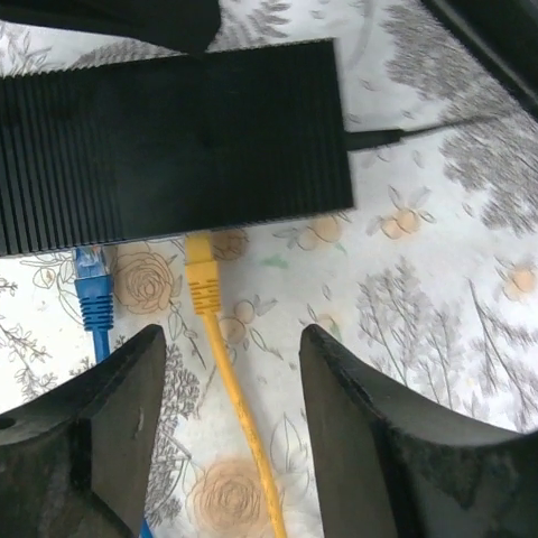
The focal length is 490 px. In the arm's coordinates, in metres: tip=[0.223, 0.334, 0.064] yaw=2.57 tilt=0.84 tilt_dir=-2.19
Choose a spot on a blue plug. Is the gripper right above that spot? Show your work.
Blue plug: at (93, 286)
Where the gripper would land: (225, 312)
Gap right in the picture ≈ -0.052 m
Gap up in the picture ≈ 0.012 m
Picture right, in the arm's axes = (cos(yaw), sin(yaw)) = (cos(2.57), sin(2.57)) = (-0.841, 0.541)
Picture up, in the arm's axes = (-sin(yaw), cos(yaw)) = (-0.541, -0.841)
Move = gap right · picture right + gap up · picture up = -0.052 · (-0.841, 0.541) + 0.012 · (-0.541, -0.841) = (0.037, -0.038) m
Goal = tip + move = (0.223, 0.334) + (0.037, -0.038) = (0.260, 0.296) m
Length of the move = √(0.037² + (-0.038)²) = 0.053 m
Lined up (within 0.02 m)? 0.053 ≥ 0.02, so no
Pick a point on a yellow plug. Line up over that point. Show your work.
Yellow plug: at (201, 275)
Where the gripper would land: (225, 312)
Gap right in the picture ≈ -0.010 m
Gap up in the picture ≈ 0.016 m
Picture right, in the arm's axes = (cos(yaw), sin(yaw)) = (cos(2.57), sin(2.57)) = (-0.841, 0.541)
Picture up, in the arm's axes = (-sin(yaw), cos(yaw)) = (-0.541, -0.841)
Move = gap right · picture right + gap up · picture up = -0.010 · (-0.841, 0.541) + 0.016 · (-0.541, -0.841) = (0.000, -0.019) m
Goal = tip + move = (0.223, 0.334) + (0.000, -0.019) = (0.223, 0.315) m
Length of the move = √(0.000² + (-0.019)²) = 0.019 m
Lined up before moving (within 0.02 m)? 0.019 < 0.02, so yes
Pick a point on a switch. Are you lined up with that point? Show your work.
Switch: at (158, 140)
Where the gripper would land: (225, 312)
Gap right in the picture ≈ -0.026 m
Gap up in the picture ≈ 0.066 m
Picture right, in the arm's axes = (cos(yaw), sin(yaw)) = (cos(2.57), sin(2.57)) = (-0.841, 0.541)
Picture up, in the arm's axes = (-sin(yaw), cos(yaw)) = (-0.541, -0.841)
Move = gap right · picture right + gap up · picture up = -0.026 · (-0.841, 0.541) + 0.066 · (-0.541, -0.841) = (-0.014, -0.070) m
Goal = tip + move = (0.223, 0.334) + (-0.014, -0.070) = (0.209, 0.264) m
Length of the move = √((-0.014)² + (-0.070)²) = 0.071 m
Lined up (within 0.02 m)? 0.071 ≥ 0.02, so no
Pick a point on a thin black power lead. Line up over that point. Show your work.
Thin black power lead: at (406, 137)
Where the gripper would land: (225, 312)
Gap right in the picture ≈ 0.079 m
Gap up in the picture ≈ 0.076 m
Picture right, in the arm's axes = (cos(yaw), sin(yaw)) = (cos(2.57), sin(2.57)) = (-0.841, 0.541)
Picture up, in the arm's axes = (-sin(yaw), cos(yaw)) = (-0.541, -0.841)
Move = gap right · picture right + gap up · picture up = 0.079 · (-0.841, 0.541) + 0.076 · (-0.541, -0.841) = (-0.108, -0.021) m
Goal = tip + move = (0.223, 0.334) + (-0.108, -0.021) = (0.115, 0.313) m
Length of the move = √((-0.108)² + (-0.021)²) = 0.110 m
Lined up before moving (within 0.02 m)? 0.110 ≥ 0.02, so no
